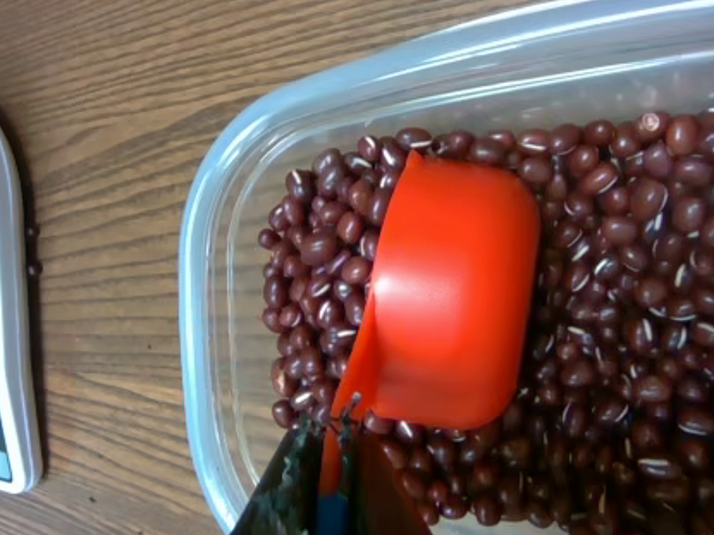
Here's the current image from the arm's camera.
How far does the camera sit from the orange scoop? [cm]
Around 11.5 cm.
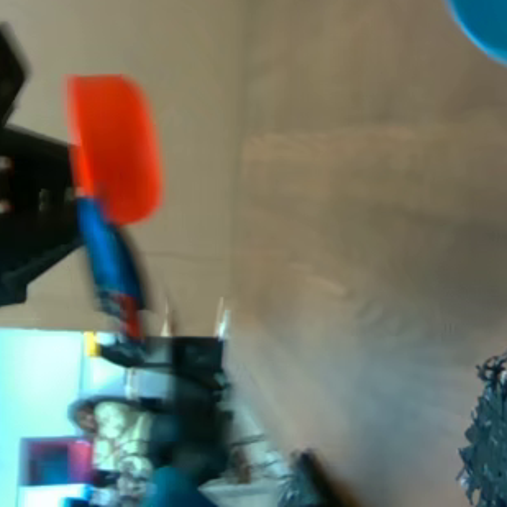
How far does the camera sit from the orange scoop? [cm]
Around 19.0 cm.
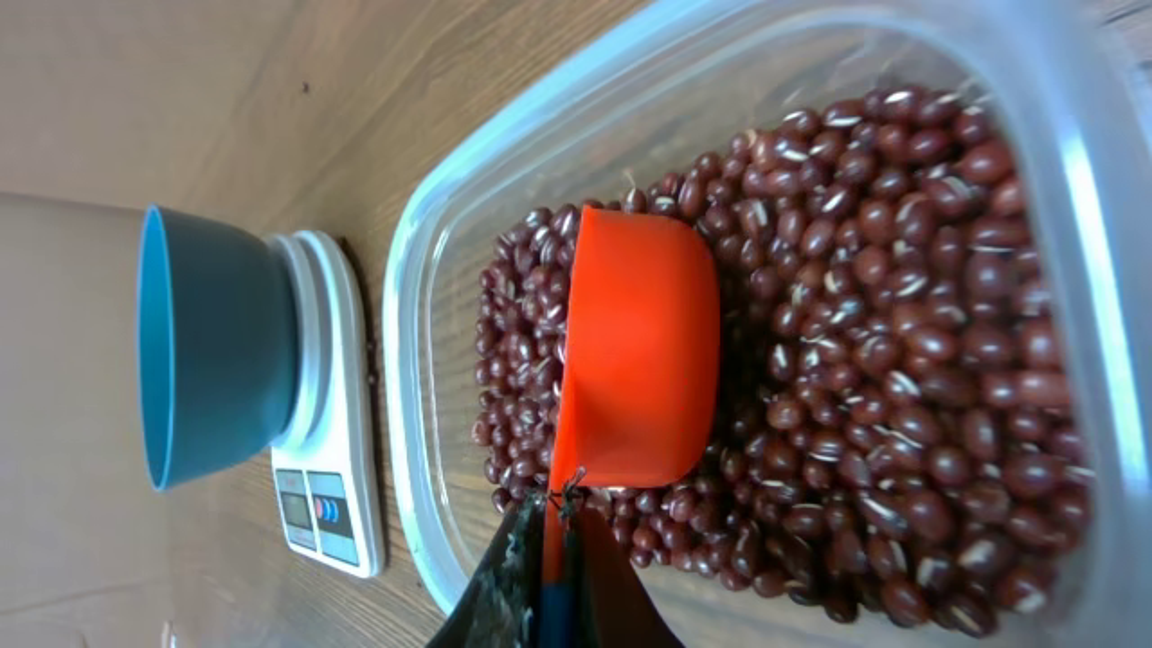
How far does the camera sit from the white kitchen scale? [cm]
Around 35.8 cm.
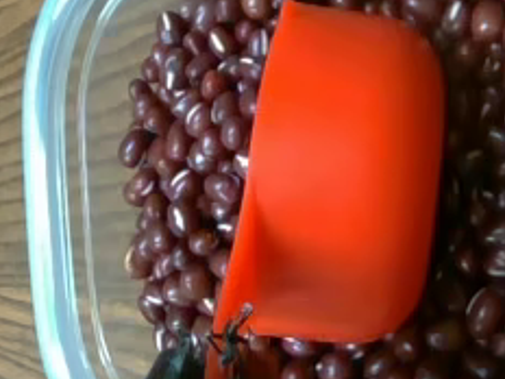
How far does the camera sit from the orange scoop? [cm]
Around 10.9 cm.
